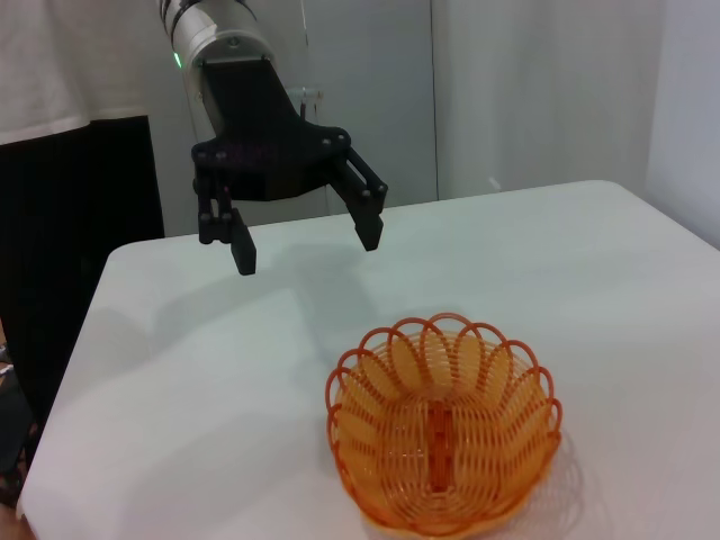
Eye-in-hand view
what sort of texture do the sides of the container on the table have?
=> They have a woven, wicker-like texture.
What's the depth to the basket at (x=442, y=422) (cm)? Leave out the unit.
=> 46
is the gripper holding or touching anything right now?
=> No, its fingers are open and empty above the table.
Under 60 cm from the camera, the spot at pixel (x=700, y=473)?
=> Yes
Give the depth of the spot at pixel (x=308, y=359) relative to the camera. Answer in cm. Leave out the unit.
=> 55
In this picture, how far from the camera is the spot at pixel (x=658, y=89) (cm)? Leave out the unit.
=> 77
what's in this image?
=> A black two-finger robot gripper is open above a white table, with an orange-brown basket with a looped rim sitting on the table.
